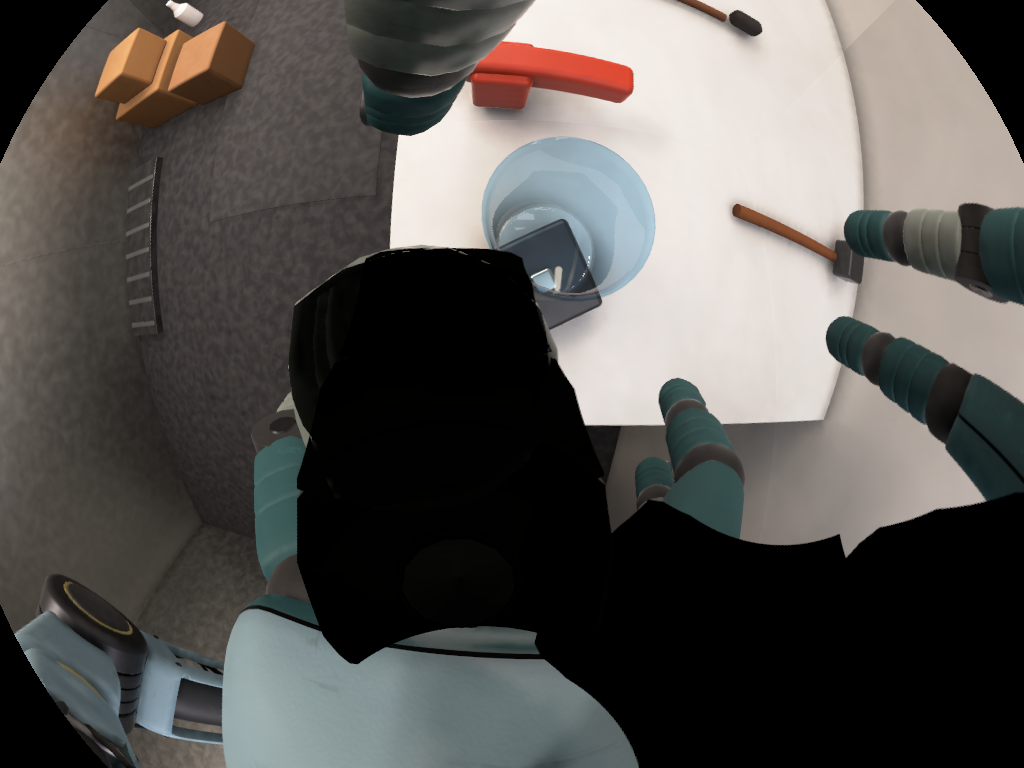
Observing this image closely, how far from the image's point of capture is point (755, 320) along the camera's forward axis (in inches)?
14.45

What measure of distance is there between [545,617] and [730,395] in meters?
0.50

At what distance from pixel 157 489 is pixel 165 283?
1259 mm

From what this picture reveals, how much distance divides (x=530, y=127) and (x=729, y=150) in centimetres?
25.2

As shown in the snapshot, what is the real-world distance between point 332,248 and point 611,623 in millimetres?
1385

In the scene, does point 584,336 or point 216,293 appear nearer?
point 584,336

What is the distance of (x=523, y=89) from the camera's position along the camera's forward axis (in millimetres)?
209

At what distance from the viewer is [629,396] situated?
39.1 centimetres

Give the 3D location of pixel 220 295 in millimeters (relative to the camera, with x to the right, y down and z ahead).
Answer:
(-1321, -401, 1081)

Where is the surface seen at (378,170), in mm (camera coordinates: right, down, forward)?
(-493, -789, 999)

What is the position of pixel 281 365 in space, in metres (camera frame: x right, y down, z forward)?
(-1.012, -0.081, 1.234)

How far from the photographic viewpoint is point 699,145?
0.922ft

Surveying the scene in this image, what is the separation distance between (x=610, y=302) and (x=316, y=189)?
1255 millimetres

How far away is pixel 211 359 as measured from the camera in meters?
1.18

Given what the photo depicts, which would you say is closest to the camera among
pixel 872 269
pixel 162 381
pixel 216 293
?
pixel 872 269

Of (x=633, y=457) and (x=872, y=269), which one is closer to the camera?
(x=872, y=269)

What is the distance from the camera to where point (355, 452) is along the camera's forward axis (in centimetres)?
2.0

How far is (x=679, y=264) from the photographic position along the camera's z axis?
0.34m

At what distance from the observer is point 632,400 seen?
0.39 m

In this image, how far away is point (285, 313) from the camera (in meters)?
1.16

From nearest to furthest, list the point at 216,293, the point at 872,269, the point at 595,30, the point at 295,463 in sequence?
the point at 295,463, the point at 595,30, the point at 872,269, the point at 216,293

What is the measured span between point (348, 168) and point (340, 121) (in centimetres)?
22.1
